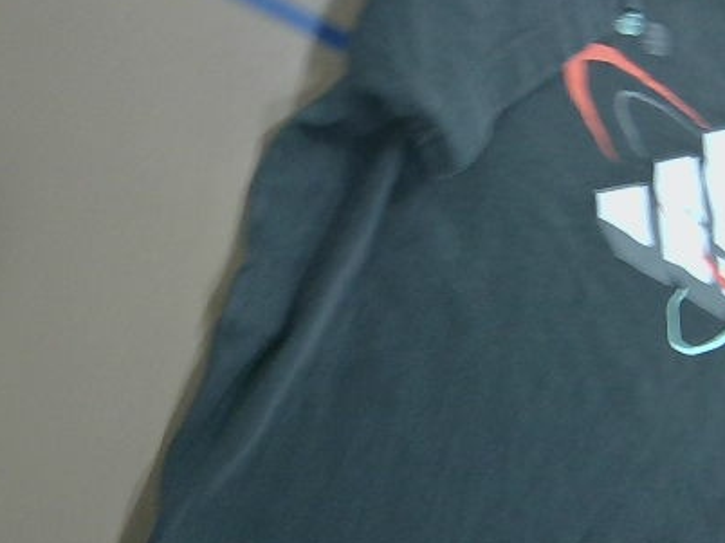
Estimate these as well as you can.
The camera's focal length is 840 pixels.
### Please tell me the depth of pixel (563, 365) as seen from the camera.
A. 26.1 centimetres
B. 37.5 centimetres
B.

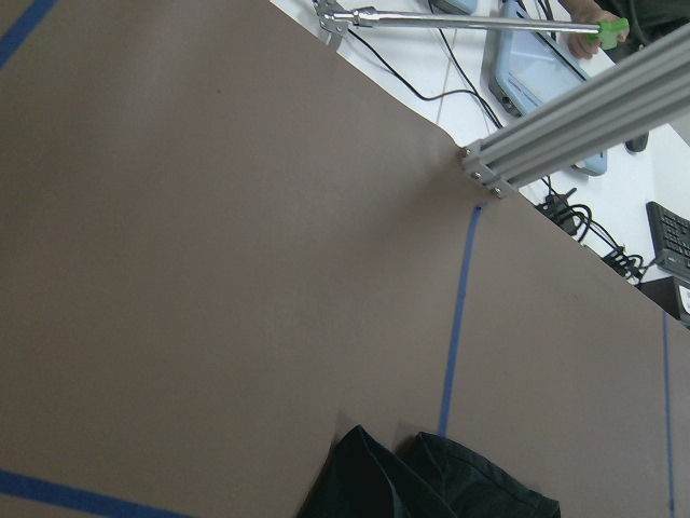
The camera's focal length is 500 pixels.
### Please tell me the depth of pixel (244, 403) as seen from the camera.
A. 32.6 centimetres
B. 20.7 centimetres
A.

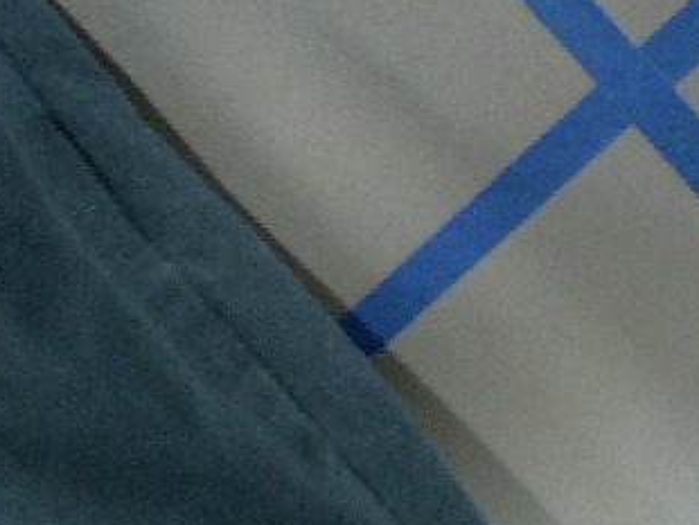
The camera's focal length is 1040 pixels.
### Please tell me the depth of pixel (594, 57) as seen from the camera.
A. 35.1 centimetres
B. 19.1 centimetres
B.

